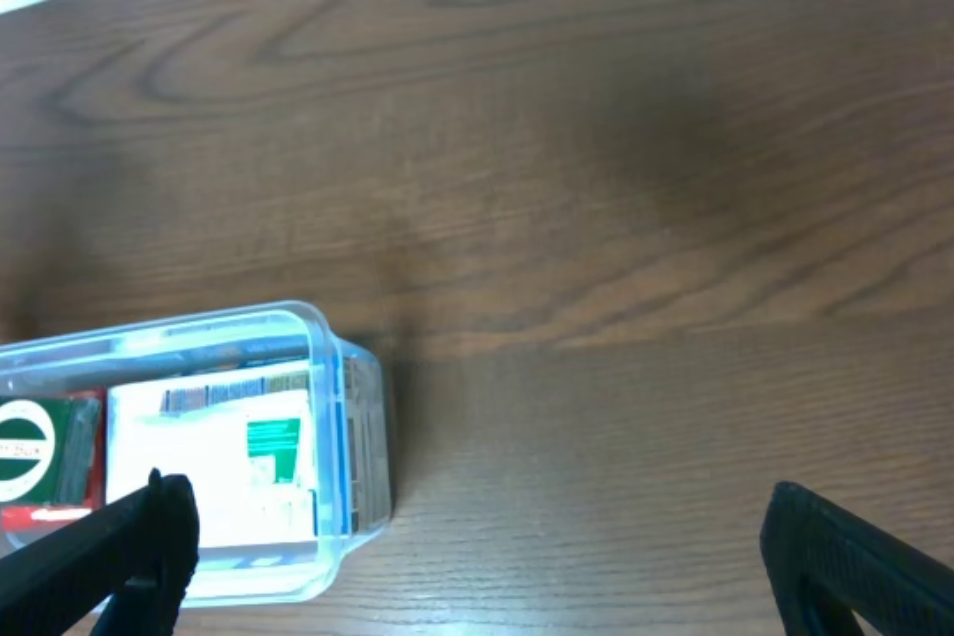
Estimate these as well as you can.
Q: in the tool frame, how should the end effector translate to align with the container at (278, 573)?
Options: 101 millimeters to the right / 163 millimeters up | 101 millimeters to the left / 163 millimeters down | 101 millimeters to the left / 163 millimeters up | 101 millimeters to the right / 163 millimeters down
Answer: 101 millimeters to the left / 163 millimeters down
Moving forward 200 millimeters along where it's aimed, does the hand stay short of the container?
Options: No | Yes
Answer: No
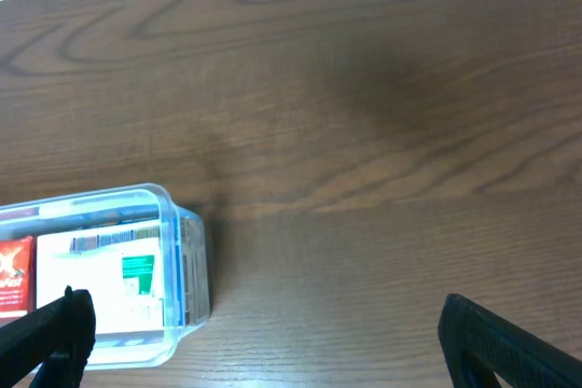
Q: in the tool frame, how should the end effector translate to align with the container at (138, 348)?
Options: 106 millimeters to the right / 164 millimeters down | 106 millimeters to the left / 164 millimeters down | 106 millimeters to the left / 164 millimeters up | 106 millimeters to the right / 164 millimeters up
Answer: 106 millimeters to the left / 164 millimeters down
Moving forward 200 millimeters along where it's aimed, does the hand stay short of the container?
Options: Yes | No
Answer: No
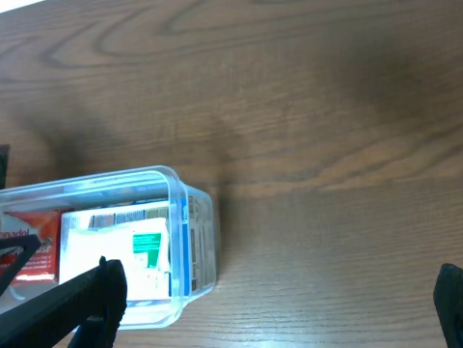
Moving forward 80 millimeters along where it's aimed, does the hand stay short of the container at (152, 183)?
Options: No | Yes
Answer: Yes
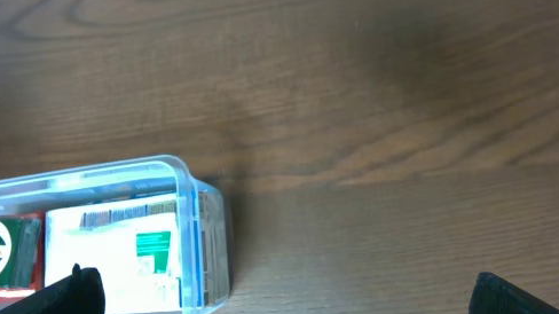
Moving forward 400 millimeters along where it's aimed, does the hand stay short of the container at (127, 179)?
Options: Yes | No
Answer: No
